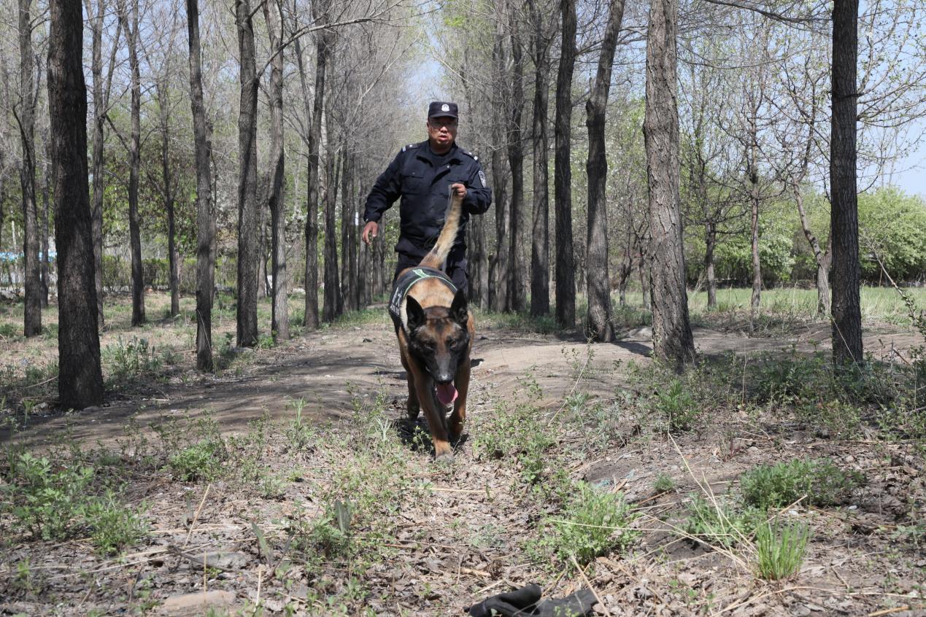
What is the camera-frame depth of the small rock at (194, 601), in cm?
291.0
